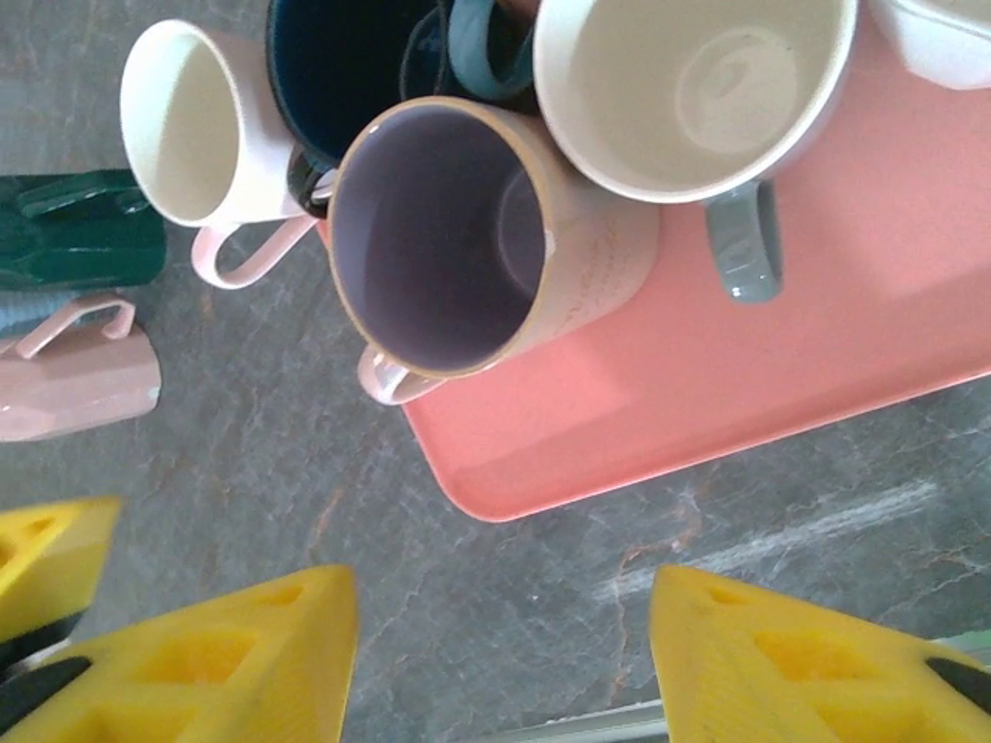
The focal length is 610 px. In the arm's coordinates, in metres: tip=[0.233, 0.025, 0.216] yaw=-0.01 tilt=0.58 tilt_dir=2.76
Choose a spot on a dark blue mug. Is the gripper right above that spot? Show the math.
Dark blue mug: pixel (346, 58)
Going straight down, the gripper lands at: (748, 348)
Offset right in the picture ≈ -0.172 m
Offset up in the picture ≈ 0.125 m
Picture right, in the arm's axes = (cos(yaw), sin(yaw)) = (cos(-0.01), sin(-0.01)) = (1.000, -0.010)
Picture up, in the arm's axes = (-sin(yaw), cos(yaw)) = (0.010, 1.000)
Move = offset right · picture right + offset up · picture up = -0.172 · (1.000, -0.010) + 0.125 · (0.010, 1.000) = (-0.171, 0.127) m
Target = tip + move = (0.233, 0.025) + (-0.171, 0.127) = (0.062, 0.152) m
Distance to move = √((-0.171)² + 0.127²) = 0.213 m
Lined up (within 0.02 m)? 0.213 ≥ 0.02, so no
